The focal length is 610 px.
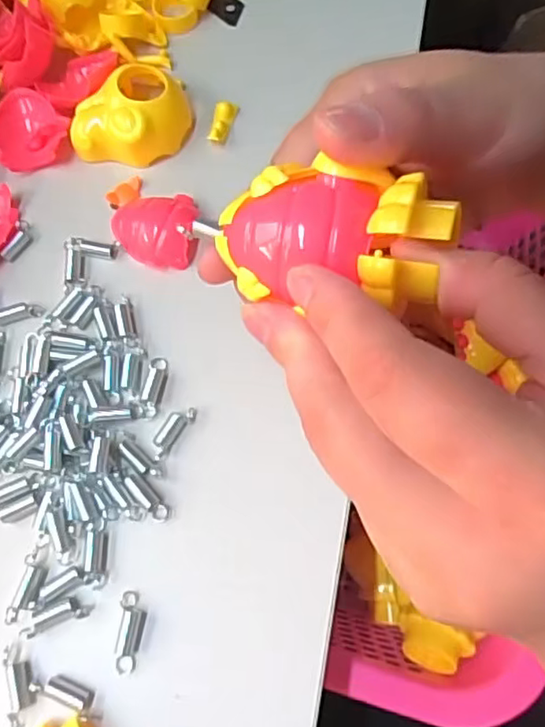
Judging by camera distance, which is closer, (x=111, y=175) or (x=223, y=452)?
(x=223, y=452)

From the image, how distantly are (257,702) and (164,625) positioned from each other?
43mm

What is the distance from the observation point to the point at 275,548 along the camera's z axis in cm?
24.5

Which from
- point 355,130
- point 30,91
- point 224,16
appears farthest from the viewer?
point 224,16

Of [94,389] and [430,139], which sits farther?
[94,389]

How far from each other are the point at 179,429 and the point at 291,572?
0.072m

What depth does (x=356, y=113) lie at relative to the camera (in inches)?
6.64

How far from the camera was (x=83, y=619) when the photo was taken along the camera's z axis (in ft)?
0.769

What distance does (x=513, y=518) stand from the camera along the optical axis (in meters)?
0.124

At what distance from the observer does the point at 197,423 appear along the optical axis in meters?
0.263

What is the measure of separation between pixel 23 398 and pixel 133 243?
3.62 inches

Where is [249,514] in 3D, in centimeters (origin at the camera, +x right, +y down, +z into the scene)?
(-1.0, 6.1, 25.0)

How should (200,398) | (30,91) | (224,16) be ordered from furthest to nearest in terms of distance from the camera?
(224,16)
(30,91)
(200,398)

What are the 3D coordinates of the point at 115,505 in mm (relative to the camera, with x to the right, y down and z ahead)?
(-64, 57, 244)

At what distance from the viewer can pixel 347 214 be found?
0.572 ft

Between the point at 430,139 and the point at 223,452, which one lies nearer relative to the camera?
the point at 430,139

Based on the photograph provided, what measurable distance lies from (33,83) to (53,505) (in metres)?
0.224

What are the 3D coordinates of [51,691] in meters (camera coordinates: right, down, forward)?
(-0.081, 0.120, 0.221)

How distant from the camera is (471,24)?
1174 mm

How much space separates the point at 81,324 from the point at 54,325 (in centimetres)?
1.3

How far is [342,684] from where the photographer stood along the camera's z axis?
0.958 feet

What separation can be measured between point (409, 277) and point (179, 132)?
192 millimetres

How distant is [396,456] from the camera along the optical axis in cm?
14.0
